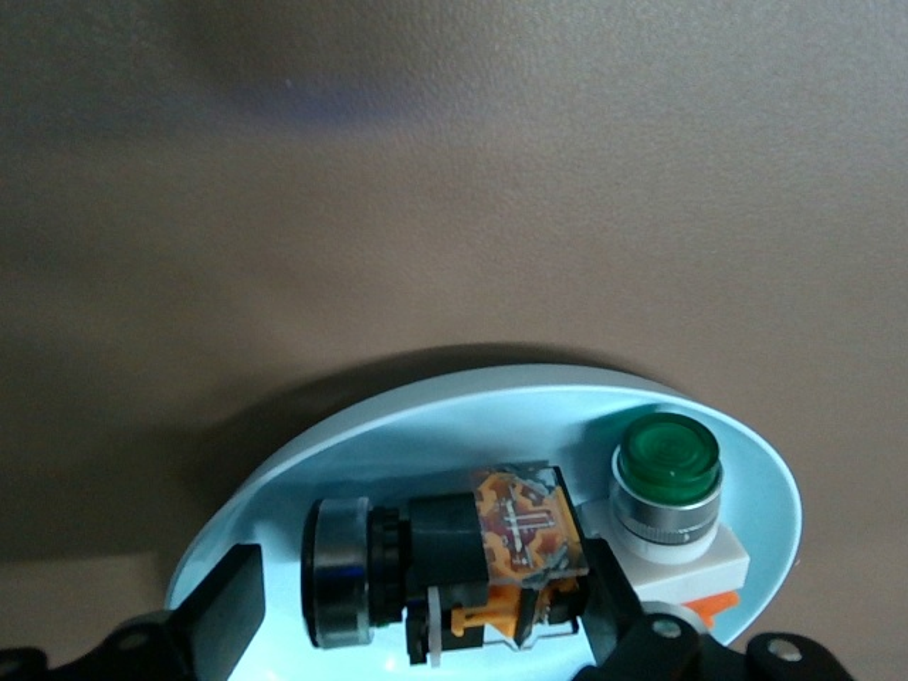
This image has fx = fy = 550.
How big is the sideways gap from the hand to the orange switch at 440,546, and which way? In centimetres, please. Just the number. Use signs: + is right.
0.6
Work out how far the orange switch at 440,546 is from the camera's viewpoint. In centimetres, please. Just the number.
12.8
